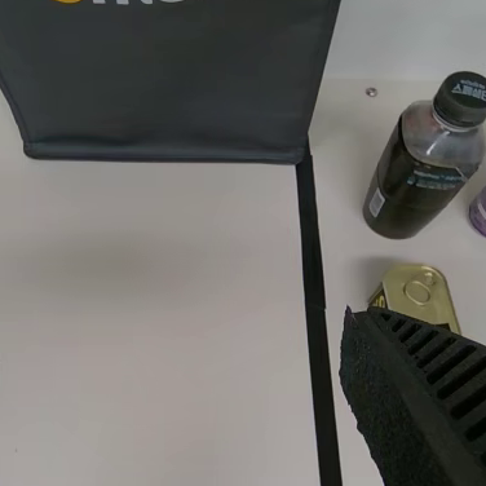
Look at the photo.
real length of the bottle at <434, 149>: 6 inches.
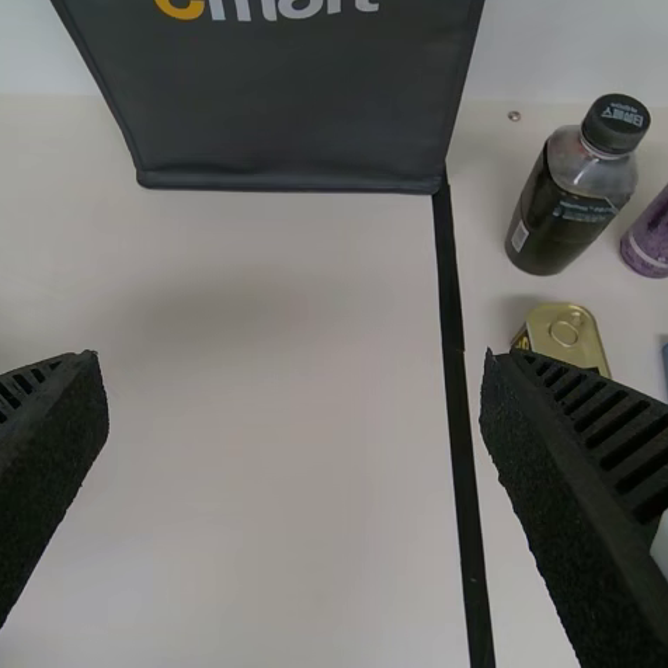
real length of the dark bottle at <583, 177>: 6 inches.
